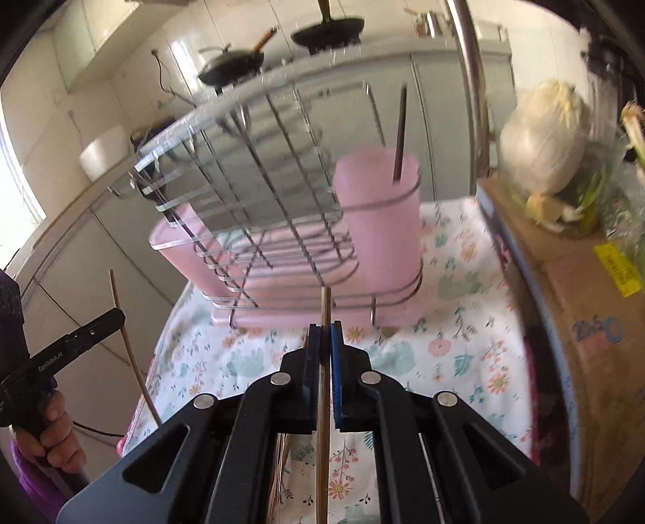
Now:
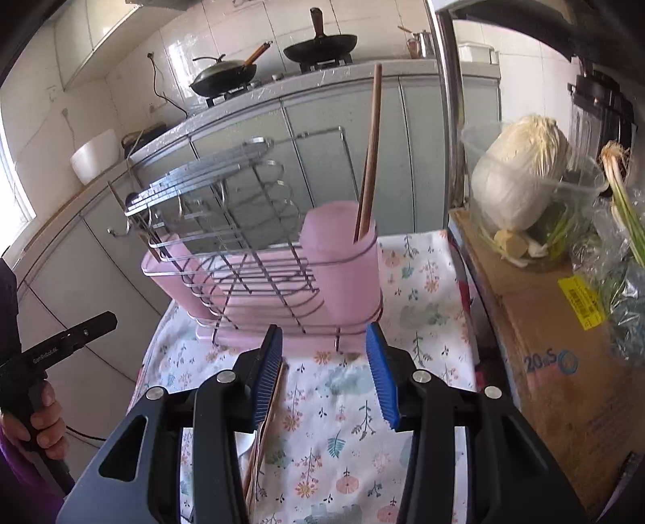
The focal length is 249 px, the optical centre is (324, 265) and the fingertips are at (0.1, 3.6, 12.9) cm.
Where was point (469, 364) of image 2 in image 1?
[517, 335]
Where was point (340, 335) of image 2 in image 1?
[375, 306]
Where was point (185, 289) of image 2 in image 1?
[197, 261]
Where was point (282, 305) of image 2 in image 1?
[309, 277]
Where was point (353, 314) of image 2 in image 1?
[392, 278]
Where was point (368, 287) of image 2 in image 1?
[408, 244]
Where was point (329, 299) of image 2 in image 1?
[363, 258]
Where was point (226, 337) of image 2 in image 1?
[245, 318]
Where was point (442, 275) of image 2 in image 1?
[479, 242]
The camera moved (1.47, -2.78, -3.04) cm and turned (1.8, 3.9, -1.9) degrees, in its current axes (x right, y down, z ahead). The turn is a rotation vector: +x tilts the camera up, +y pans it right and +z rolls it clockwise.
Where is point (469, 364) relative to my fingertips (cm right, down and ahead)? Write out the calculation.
Same point in image 1: (517, 335)
Lens distortion: too large to triangulate
Estimated depth ≈ 22.1 cm
Right of the camera ≈ 15.7 cm
Down from the camera ≈ 10.7 cm
Offset = (right, down, depth) - fingertips = (15.7, 10.7, 22.1) - (0.1, 3.6, 12.9) = (15.6, 7.1, 9.2) cm
Is that point where the fingertips would close? no
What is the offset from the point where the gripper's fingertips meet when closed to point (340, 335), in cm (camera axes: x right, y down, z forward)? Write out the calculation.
Same point in image 1: (375, 306)
Lens distortion: small
Without the rotation = (375, 306) rotated by (-1.8, -3.9, 1.9) degrees = (356, 315)
Parallax in y = 315 - 335 = -20 px
Pixels from centre = 315 - 265 = 50 px
Depth = (focal length · move down - pixels from centre · move ahead) / parallax = (249 · (-2.78) - 50 · (-3.04)) / (-20) = (-692.22 - (-152)) / (-20) = -540.22 / (-20) = 27.0 cm
Right of the camera = (x - centre x) · depth / focal length = (340 - 324) · 27.0 / 249 = 1.7 cm
Down from the camera = (y - centre y) · depth / focal length = (335 - 265) · 27.0 / 249 = 7.6 cm
Offset = (right, down, depth) - fingertips = (1.7, 7.6, 27.0) - (0.1, 3.6, 12.9) = (1.6, 4.0, 14.1) cm
Is that point where the fingertips would close? no
